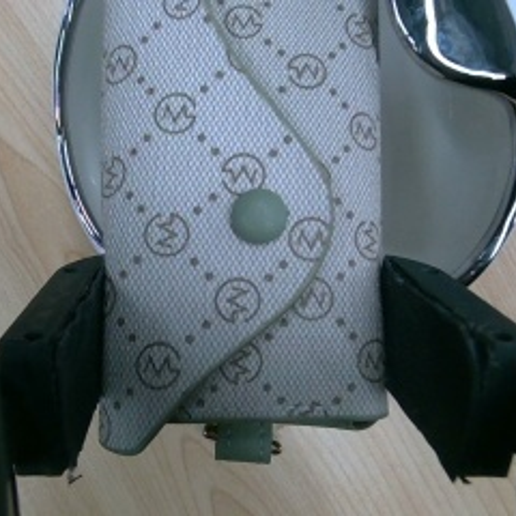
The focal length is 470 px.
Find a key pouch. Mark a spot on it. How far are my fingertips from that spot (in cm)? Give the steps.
Where the fingertips would meet: pixel (242, 284), depth ~ 11.2 cm
Key pouch: pixel (239, 226), depth ~ 7.7 cm
Forward = object depth - fingertip depth = 7.7 - 11.2 = -3.5 cm
Right of the fingertips ~ -0.3 cm
Down from the fingertips ~ -1.2 cm
Total distance = sqrt(forward**2 + right**2 + down**2) = sqrt((-3.5)**2 + (-0.3)**2 + (-1.2)**2) = 3.7 cm
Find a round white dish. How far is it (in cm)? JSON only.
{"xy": [461, 162], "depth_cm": 12.7}
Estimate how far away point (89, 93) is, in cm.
13.9
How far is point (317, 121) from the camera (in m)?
0.083
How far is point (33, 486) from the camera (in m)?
0.201
